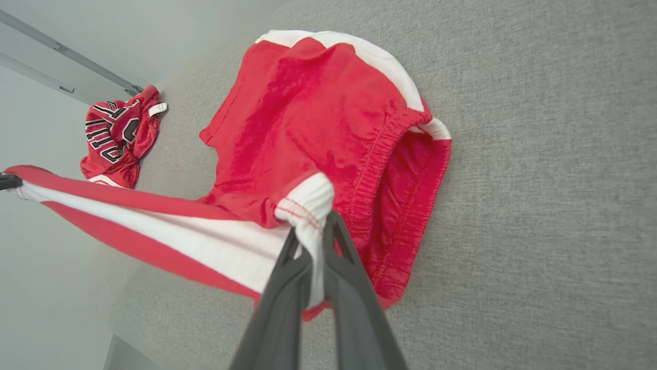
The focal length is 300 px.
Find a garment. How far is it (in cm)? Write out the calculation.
Location: (122, 121)
Edge pixels: (86, 121), (152, 143)
Apparent size = sqrt((152 - 86)**2 + (143 - 121)**2) = 70 px
Real size ~ 10.7 cm
Distance from the camera = focal length * real size / apparent size = 300 * 10.7 / 70 = 45.9 cm
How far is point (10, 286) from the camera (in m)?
0.800
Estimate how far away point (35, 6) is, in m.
0.850
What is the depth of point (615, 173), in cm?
14.4
